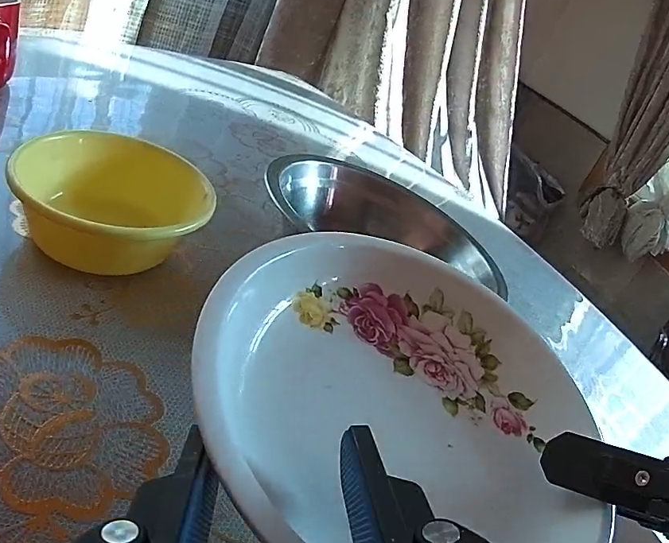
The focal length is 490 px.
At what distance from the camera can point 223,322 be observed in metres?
0.128

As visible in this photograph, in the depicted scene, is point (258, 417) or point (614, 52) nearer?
point (258, 417)

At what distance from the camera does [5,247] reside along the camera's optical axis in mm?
212

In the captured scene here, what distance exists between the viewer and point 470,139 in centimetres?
136.3

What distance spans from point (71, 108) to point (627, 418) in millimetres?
581

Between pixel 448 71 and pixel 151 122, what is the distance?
991 millimetres

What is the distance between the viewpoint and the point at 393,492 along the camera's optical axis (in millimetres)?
89

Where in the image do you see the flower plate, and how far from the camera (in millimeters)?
(363, 359), 171 millimeters

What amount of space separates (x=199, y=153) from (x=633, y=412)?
471 mm

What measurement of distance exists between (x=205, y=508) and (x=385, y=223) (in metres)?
0.284

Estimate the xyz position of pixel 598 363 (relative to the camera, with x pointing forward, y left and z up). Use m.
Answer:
(0.441, -0.271, -0.087)

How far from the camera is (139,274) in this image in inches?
9.63

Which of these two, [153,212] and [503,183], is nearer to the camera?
[153,212]

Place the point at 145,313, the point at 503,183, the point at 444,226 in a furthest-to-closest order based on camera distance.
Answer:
the point at 503,183
the point at 444,226
the point at 145,313

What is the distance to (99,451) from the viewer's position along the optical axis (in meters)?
0.155

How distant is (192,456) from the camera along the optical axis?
3.82 inches

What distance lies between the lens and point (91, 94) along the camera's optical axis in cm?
42.8

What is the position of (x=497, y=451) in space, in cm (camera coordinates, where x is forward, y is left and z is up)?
(16.7, -6.2, -6.5)
